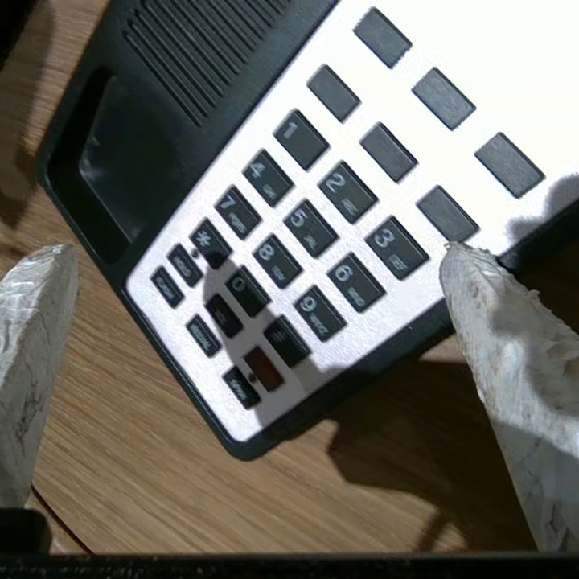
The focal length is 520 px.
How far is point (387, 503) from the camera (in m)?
0.188
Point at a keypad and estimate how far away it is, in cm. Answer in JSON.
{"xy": [306, 223], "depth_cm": 14.5}
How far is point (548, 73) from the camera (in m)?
0.105
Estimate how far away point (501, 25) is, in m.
0.107
